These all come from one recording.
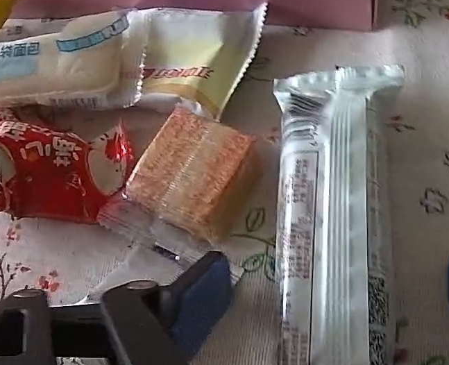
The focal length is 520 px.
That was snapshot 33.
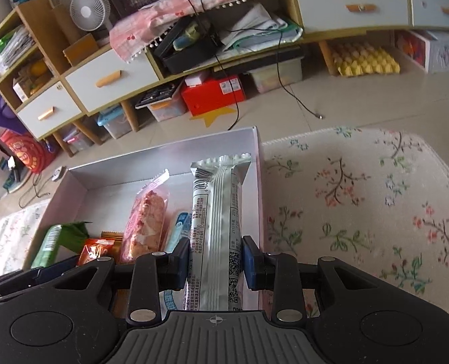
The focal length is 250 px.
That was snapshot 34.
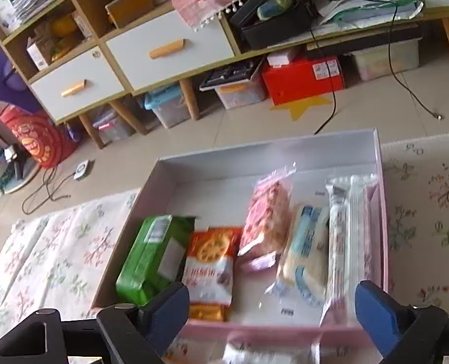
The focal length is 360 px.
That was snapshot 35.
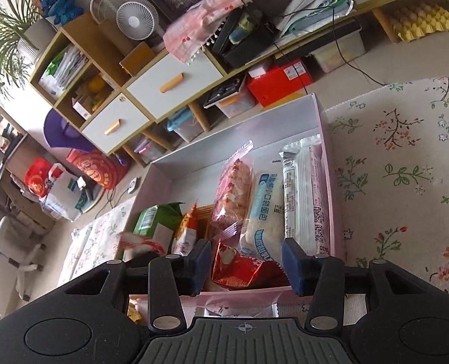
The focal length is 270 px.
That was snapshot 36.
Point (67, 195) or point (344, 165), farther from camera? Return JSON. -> {"answer": "point (67, 195)"}
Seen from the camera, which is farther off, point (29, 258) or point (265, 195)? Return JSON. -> {"answer": "point (29, 258)"}
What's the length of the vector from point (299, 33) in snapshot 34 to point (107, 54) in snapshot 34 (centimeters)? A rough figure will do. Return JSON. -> {"answer_cm": 67}
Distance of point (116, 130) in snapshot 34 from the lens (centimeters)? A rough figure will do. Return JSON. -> {"answer_cm": 106}
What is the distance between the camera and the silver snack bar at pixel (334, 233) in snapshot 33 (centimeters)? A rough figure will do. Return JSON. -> {"answer_cm": 13}
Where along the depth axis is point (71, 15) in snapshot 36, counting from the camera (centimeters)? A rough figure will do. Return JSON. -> {"answer_cm": 91}
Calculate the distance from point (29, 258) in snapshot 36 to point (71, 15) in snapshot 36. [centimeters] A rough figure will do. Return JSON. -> {"answer_cm": 203}
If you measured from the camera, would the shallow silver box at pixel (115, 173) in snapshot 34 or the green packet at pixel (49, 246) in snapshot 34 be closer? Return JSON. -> {"answer": "green packet"}
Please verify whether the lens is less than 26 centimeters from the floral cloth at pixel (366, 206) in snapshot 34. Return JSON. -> {"answer": true}
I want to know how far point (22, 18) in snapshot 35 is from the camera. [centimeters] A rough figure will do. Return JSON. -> {"answer_cm": 99}
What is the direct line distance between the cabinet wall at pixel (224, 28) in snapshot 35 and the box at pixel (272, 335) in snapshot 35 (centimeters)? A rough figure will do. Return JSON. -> {"answer_cm": 89}
